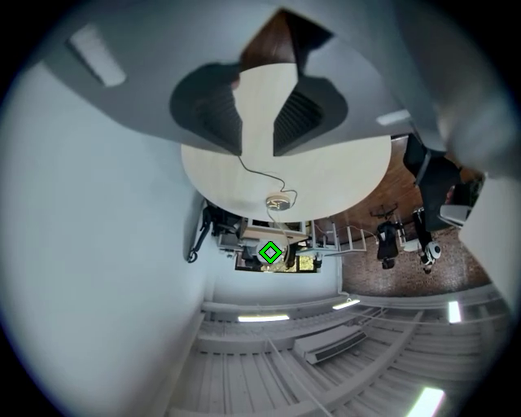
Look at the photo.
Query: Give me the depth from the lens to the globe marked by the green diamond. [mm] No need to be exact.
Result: 540 mm.
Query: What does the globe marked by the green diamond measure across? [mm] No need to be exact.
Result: 118 mm.
